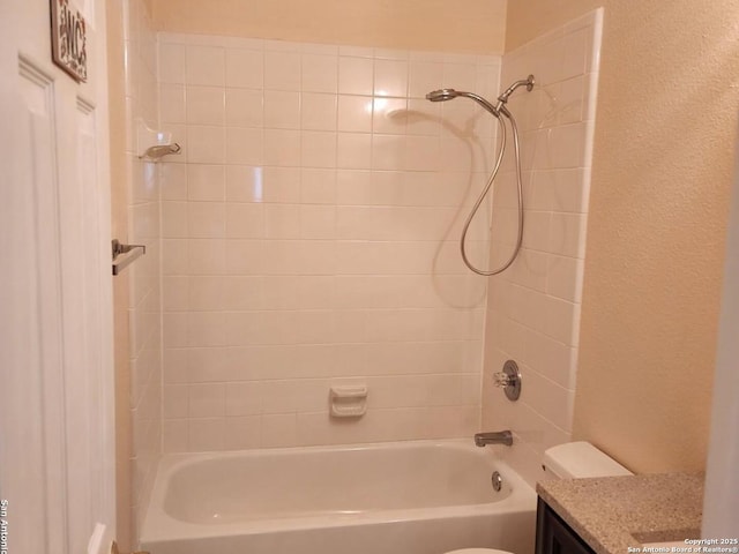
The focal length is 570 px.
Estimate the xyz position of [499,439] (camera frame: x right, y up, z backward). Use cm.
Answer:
(51, -64, -225)

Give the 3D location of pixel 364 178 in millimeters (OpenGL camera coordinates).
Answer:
(-22, 410, -2367)

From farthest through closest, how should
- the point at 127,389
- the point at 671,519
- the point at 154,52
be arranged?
the point at 154,52, the point at 127,389, the point at 671,519

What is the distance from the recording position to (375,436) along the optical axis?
2.53m

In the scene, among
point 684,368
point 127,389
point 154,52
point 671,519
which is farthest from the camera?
point 154,52

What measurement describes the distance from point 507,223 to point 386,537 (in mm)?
1269

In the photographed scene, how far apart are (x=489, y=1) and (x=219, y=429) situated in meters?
2.11

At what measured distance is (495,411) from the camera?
2.44 meters

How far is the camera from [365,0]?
229 centimetres

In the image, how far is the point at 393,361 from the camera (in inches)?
98.4

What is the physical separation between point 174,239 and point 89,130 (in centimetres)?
149

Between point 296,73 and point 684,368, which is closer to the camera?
point 684,368

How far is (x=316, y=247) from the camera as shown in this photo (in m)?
2.37

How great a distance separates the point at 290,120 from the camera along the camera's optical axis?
2.28 m

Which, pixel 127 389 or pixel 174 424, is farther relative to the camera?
pixel 174 424

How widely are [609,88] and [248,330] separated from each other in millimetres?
1589

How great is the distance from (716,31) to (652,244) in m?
0.51

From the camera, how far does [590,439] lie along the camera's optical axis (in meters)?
1.77

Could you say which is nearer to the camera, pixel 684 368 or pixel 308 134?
pixel 684 368

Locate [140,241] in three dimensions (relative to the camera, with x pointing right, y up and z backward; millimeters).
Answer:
(-732, 112, -1821)

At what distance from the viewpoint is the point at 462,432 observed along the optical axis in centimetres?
260

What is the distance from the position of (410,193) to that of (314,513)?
141cm

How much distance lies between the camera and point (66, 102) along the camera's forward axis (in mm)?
666
